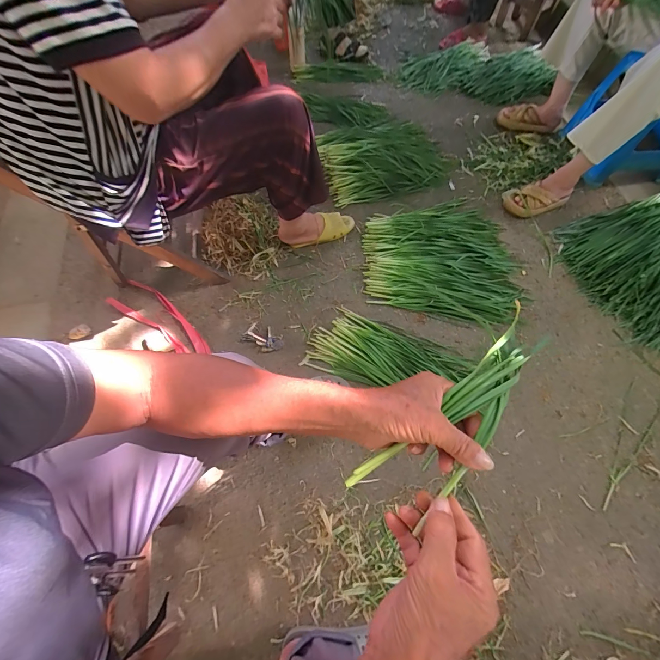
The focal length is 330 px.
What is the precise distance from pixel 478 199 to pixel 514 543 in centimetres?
106.4

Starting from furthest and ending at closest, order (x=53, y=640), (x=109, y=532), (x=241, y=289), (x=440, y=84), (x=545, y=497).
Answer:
(x=440, y=84), (x=241, y=289), (x=545, y=497), (x=109, y=532), (x=53, y=640)

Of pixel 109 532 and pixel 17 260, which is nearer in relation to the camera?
pixel 109 532

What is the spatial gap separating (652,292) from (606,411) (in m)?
0.402

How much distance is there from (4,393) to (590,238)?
1419 millimetres

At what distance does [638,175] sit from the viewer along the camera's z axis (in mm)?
1216

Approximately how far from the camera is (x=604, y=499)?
779mm

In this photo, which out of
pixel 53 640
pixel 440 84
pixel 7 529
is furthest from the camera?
pixel 440 84

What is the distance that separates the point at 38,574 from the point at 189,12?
100.6 cm

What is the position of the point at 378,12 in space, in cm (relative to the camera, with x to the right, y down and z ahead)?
(24.7, -162.8, 166.9)

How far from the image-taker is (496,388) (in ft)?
1.088

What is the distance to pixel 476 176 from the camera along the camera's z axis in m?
1.223

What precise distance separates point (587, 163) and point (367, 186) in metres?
0.718

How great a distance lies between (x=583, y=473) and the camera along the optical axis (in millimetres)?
805

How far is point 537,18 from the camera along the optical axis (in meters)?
1.556

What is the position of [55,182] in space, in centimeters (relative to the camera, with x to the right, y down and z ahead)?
(-49.2, -26.4, 58.4)

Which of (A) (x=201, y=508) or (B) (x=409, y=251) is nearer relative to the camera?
(A) (x=201, y=508)

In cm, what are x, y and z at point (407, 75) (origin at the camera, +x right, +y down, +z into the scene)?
(34.8, -114.8, 147.2)

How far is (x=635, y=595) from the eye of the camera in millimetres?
700

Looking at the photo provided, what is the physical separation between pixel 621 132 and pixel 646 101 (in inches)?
3.45

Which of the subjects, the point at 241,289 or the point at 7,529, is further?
the point at 241,289

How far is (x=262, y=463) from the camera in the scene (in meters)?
0.807

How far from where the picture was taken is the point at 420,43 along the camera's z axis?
65.32 inches
